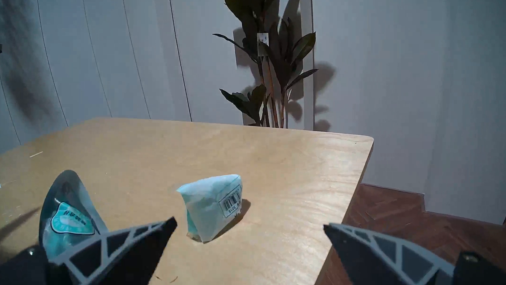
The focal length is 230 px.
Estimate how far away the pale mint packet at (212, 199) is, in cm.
23.0
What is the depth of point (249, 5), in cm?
115.8
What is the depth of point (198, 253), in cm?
21.4
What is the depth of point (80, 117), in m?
1.829
